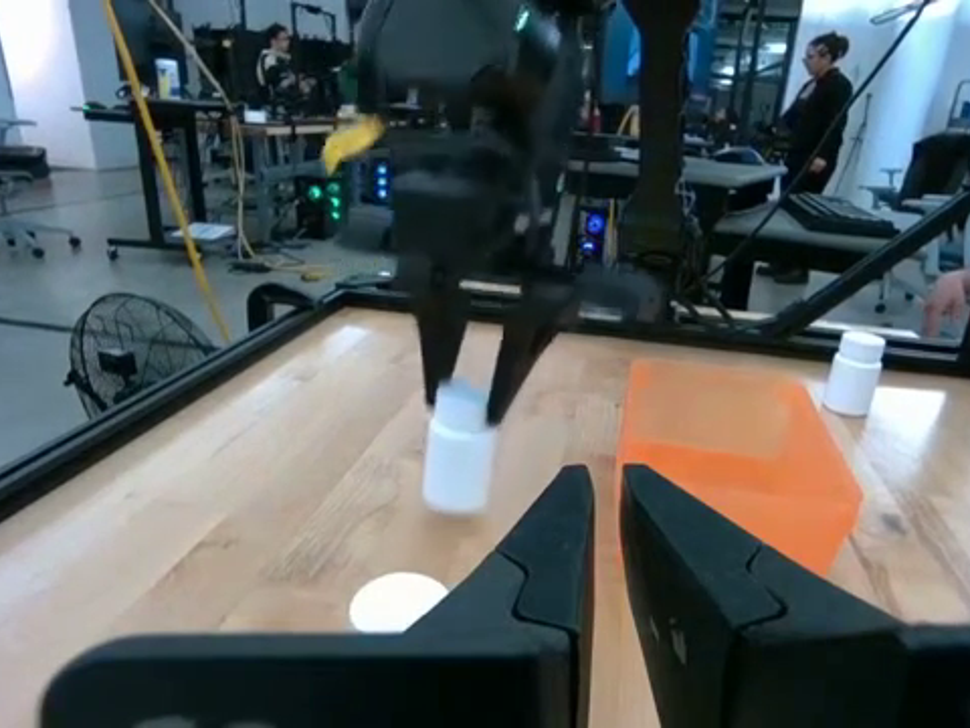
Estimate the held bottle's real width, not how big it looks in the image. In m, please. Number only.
0.039
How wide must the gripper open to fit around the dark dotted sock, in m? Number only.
Not in frame
